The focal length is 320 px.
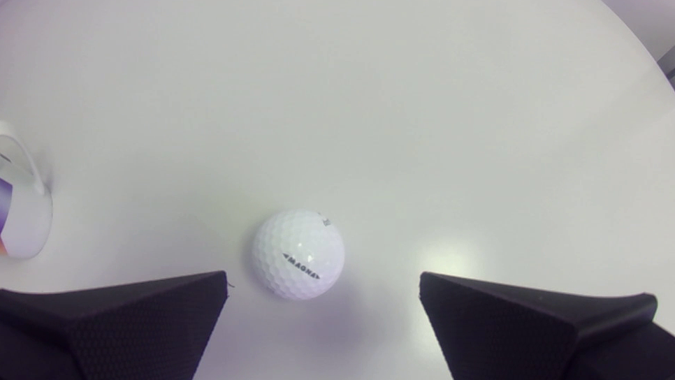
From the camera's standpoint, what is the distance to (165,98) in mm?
198

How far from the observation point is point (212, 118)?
194mm

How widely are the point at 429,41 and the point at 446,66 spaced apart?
0.084 ft

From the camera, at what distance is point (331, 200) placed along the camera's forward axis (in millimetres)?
179

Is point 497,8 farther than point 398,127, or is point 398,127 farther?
point 497,8

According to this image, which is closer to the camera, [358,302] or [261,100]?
[358,302]

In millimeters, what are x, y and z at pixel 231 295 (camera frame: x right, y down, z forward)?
(-58, 58, 163)

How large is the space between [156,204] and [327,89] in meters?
0.13

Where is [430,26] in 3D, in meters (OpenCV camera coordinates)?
(0.074, -0.129, 0.221)

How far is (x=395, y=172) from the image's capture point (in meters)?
0.18

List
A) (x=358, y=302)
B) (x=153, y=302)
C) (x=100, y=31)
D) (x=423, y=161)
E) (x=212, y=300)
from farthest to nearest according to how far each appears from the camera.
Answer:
(x=100, y=31) > (x=423, y=161) > (x=358, y=302) > (x=212, y=300) > (x=153, y=302)

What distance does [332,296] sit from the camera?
0.16 metres

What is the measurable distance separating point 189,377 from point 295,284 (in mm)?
65

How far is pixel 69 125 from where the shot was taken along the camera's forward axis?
0.19 metres

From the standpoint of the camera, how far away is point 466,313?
0.264ft

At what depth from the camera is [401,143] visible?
7.49 inches

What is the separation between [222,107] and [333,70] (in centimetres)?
7.8

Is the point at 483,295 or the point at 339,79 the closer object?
the point at 483,295

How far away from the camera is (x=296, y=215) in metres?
0.14

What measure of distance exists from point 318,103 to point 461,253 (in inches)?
4.94

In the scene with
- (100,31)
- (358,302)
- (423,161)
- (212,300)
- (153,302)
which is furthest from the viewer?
(100,31)

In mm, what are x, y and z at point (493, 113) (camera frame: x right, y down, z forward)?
(108, -53, 199)

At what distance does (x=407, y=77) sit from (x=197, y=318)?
18.9 cm
